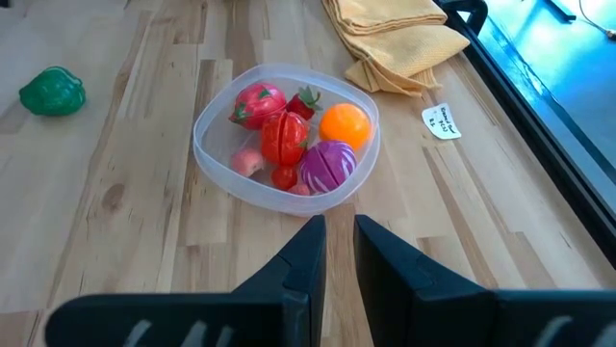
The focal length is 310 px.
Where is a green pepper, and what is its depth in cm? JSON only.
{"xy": [52, 95], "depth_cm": 33.7}
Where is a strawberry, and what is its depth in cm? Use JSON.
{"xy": [302, 105], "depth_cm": 34.1}
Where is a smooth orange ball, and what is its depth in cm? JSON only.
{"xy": [345, 126], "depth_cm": 32.6}
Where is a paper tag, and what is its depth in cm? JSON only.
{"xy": [437, 116], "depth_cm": 41.1}
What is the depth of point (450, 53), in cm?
48.1
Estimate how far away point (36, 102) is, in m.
0.337
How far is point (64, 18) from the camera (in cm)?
48.1
